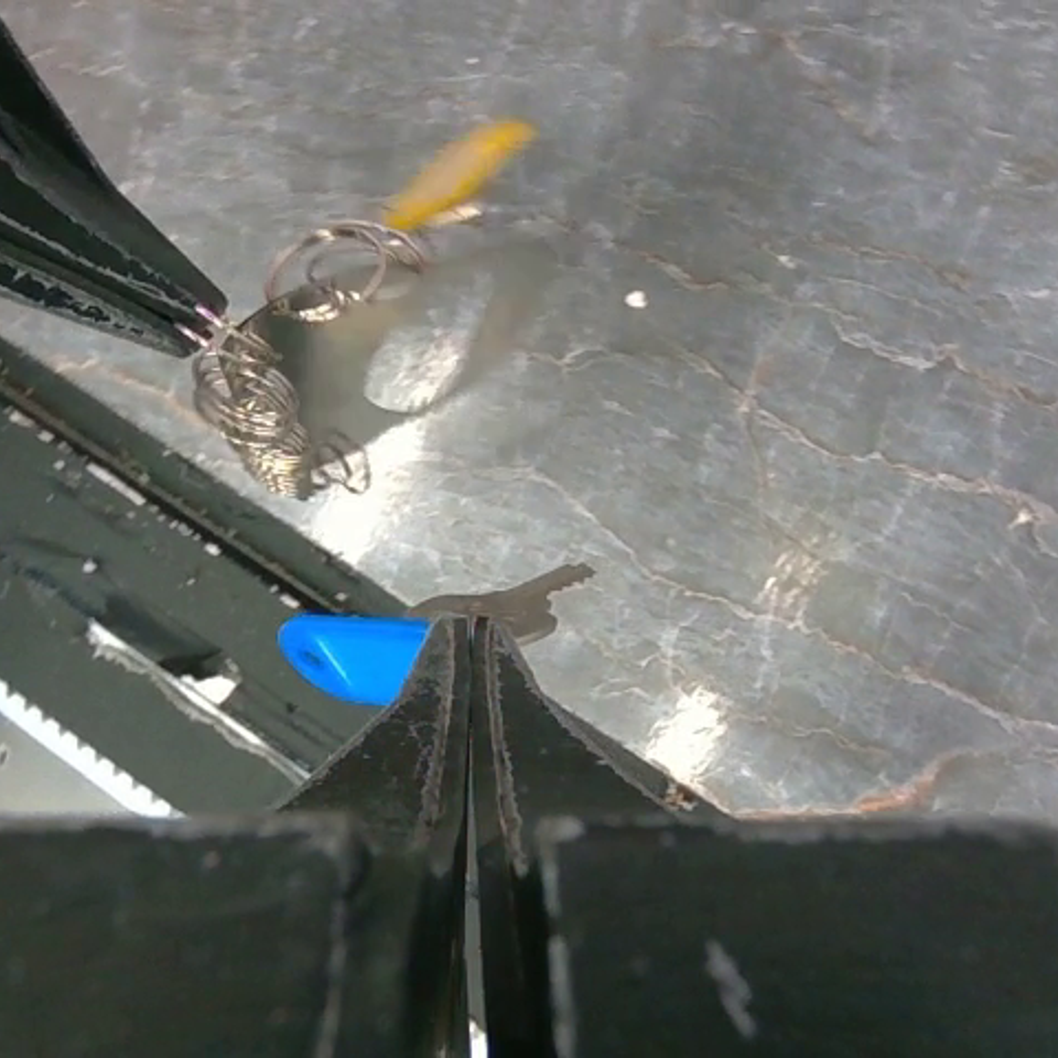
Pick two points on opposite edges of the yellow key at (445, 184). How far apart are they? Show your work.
Actual span ≈ 6.0 cm
Edges: (400, 230), (511, 119)
Span in the image = √((511 − 400)² + (230 − 119)²) = 157 px
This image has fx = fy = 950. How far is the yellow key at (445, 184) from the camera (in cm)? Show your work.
Distance = focal length × actual span / span in the image = 950 × 6.0 / 157 = 36.3 cm
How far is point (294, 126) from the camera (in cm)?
38.5
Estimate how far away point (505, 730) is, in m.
0.099
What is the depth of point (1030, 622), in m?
0.335
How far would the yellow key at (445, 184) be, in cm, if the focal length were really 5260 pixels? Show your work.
Distance = focal length × actual span / span in the image = 5260 × 6.0 / 157 = 201.0 cm
